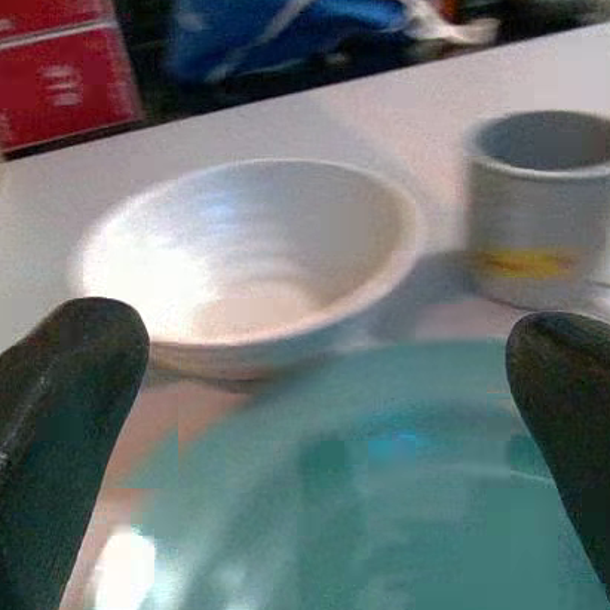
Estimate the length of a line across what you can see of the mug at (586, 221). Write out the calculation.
Physical size ≈ 9.5 cm
Edges: (586, 113), (586, 299)
Size in the image = 299 - 113 = 186 px
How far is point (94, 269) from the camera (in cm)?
29.5
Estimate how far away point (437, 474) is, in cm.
22.7
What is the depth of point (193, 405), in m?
0.289
